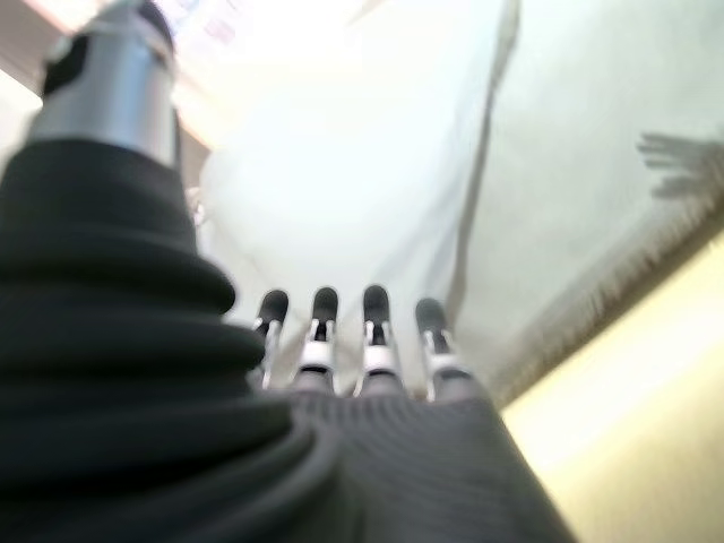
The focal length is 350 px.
Operator: Would you say the surface at x=615, y=179 lies more than 27 cm from where the camera is? Answer in JSON.
Robot: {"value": true}
Operator: Camera-to-surface at x=632, y=316 range (centimetres)? Answer in JSON.
Robot: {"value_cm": 52.5}
Operator: Where along the depth axis is the surface at x=514, y=356, counting from the camera (centimetres)? Answer in JSON.
Robot: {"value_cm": 51.5}
Operator: The surface at x=715, y=362 closer than 100 cm to the lens? Answer in JSON.
Robot: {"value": true}
Operator: What's the depth of the surface at x=634, y=458 in this frame (centimetres)? Answer in JSON.
Robot: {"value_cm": 53.9}
Operator: So how far away from us is the surface at x=655, y=433 in this picture (centimetres)? Answer in JSON.
Robot: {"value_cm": 53.8}
Operator: Judge whether the surface at x=355, y=247 lies more than 20 cm away from the camera. Answer in JSON.
Robot: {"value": true}
